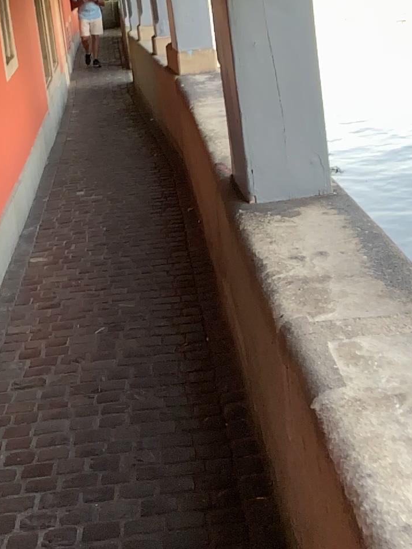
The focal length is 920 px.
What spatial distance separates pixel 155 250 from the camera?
193 inches

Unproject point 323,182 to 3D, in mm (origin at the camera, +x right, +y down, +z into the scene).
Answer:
(405, -318, 3163)

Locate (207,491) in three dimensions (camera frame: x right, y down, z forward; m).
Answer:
(0.00, 0.61, 2.68)

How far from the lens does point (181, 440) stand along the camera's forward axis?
117 inches

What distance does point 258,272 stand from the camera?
2.58m

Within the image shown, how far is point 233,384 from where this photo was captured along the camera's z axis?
10.9ft

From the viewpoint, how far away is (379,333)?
80.9 inches

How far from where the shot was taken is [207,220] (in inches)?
174

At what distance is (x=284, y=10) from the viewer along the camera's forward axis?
2964 millimetres

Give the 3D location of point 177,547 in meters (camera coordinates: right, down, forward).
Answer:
(-0.07, 0.69, 2.45)

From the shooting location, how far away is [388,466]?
1553 millimetres

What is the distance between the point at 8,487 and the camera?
278 centimetres
